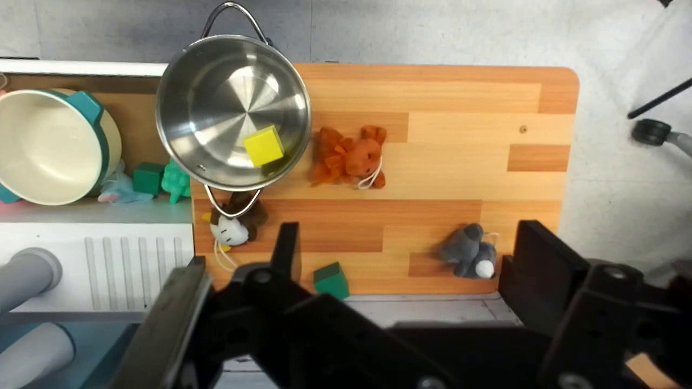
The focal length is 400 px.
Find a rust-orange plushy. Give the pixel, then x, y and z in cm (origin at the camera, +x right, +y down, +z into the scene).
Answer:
[354,157], at (0.8, -3.8, 39.3)

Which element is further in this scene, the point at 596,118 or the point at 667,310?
the point at 596,118

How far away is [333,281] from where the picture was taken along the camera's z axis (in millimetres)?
428

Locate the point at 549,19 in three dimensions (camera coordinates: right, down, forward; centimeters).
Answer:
(47.8, -41.4, 93.2)

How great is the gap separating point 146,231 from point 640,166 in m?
1.15

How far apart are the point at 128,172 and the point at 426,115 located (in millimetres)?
368

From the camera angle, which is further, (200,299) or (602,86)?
(602,86)

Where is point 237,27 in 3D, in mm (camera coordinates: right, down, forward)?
(-246, -379, 895)

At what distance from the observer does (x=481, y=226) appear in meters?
0.44

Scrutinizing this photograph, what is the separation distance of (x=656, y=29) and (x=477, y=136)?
86.4cm

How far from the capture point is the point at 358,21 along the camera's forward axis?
0.92m

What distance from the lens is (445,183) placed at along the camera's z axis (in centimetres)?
43.0

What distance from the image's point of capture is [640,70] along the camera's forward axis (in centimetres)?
96.7

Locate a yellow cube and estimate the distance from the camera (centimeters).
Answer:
(264, 146), 38.2 centimeters

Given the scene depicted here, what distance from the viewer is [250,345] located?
4.50 inches

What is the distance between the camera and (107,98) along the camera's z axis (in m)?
0.46

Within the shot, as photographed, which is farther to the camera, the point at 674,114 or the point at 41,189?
the point at 674,114

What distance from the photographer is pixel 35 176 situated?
46.0 cm

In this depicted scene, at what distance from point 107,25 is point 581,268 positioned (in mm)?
1058
